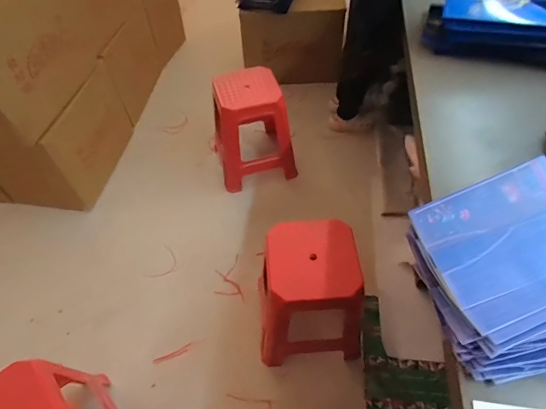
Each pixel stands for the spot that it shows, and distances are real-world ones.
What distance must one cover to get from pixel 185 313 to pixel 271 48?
178.6 centimetres

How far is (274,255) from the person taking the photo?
1.172 m

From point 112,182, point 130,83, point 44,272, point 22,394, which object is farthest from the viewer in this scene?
point 130,83

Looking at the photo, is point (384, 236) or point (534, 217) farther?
point (384, 236)

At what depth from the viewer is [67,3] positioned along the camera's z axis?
1.673 meters

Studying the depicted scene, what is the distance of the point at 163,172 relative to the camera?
2.132 metres

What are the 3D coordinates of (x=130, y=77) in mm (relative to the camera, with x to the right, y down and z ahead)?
(-859, -769, 2305)

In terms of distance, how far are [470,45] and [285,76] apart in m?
1.386

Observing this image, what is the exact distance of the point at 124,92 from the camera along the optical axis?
2240 millimetres

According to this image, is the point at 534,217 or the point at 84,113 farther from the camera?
the point at 84,113

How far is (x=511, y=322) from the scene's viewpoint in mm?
661

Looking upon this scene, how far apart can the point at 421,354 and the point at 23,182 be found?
6.669ft

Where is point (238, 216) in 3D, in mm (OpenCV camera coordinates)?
(-175, 59, 1942)

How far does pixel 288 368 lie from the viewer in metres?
1.411

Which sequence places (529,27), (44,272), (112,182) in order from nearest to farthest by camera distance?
(529,27) → (44,272) → (112,182)

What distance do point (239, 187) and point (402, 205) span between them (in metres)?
0.846

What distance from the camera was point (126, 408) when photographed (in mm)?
1372

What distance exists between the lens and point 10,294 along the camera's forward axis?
159.9cm

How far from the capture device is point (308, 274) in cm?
114.8

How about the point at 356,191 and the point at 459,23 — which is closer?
the point at 459,23

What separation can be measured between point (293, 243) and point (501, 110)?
739 millimetres

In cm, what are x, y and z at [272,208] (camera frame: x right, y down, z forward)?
(-0.5, 2.1, 202.3)

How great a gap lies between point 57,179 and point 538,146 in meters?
1.866
